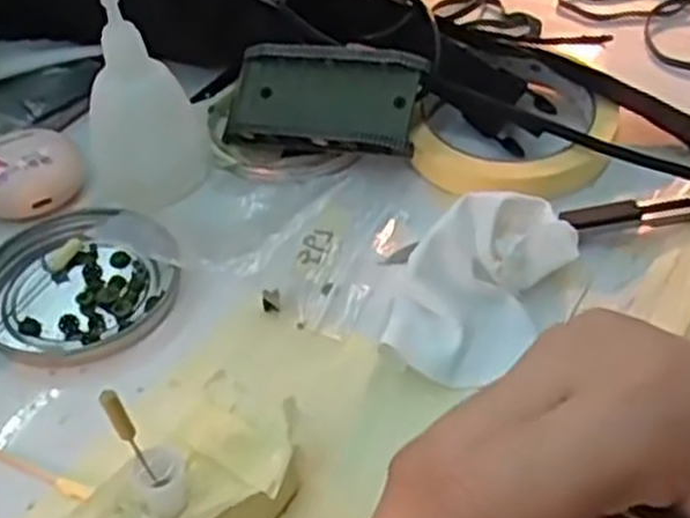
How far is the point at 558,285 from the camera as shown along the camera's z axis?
348 mm

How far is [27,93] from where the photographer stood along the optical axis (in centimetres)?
46.5

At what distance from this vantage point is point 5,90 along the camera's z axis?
46.4 cm

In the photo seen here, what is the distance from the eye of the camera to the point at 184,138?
0.397 m

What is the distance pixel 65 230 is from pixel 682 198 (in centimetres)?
26.0

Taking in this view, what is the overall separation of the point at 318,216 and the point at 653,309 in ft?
0.445

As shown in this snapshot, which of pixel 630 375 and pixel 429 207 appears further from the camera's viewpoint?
pixel 429 207

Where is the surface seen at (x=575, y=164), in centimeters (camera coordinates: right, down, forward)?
(9.9, -4.1, 38.5)

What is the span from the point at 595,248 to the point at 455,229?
63 mm

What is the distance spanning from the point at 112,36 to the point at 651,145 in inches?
9.44

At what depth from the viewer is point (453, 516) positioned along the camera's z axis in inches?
6.14

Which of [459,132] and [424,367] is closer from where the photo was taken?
[424,367]

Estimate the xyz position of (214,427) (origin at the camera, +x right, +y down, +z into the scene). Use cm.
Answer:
(-3.9, 5.1, 27.5)

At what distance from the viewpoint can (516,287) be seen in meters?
0.342

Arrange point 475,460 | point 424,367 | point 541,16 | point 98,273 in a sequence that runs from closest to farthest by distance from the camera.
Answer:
point 475,460 → point 424,367 → point 98,273 → point 541,16

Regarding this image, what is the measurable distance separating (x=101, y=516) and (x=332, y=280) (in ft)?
0.442

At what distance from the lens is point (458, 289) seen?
336 mm

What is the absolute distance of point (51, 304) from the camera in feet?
1.197

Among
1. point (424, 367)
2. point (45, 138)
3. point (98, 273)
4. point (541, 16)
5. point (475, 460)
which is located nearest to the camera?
point (475, 460)

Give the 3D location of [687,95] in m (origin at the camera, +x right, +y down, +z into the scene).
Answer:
(0.167, -0.080, 0.435)

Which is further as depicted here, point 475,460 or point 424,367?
point 424,367

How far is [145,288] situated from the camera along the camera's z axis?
36.7 cm

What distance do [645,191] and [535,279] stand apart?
0.082 m
